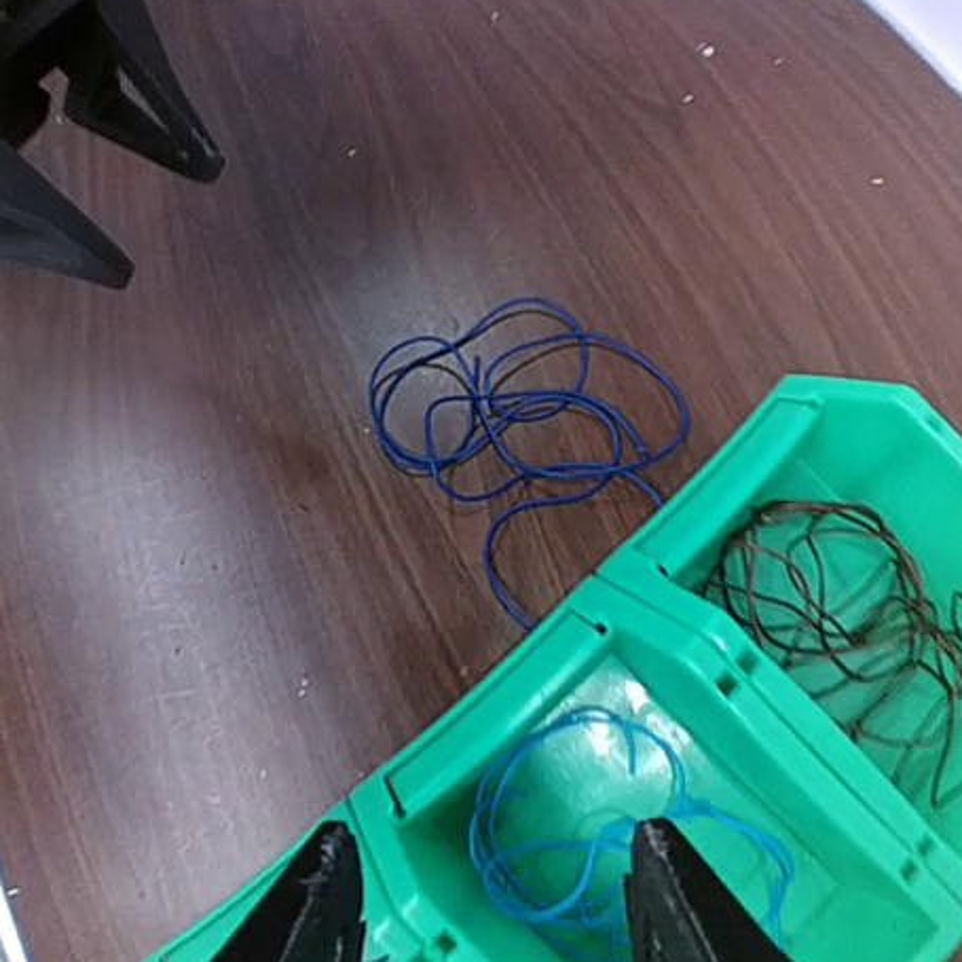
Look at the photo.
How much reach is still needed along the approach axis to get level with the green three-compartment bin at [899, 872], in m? 0.045 m.
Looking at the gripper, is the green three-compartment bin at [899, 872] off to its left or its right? Right.
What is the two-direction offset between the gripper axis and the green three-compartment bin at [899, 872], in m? Right 0.124 m, then down 0.091 m.
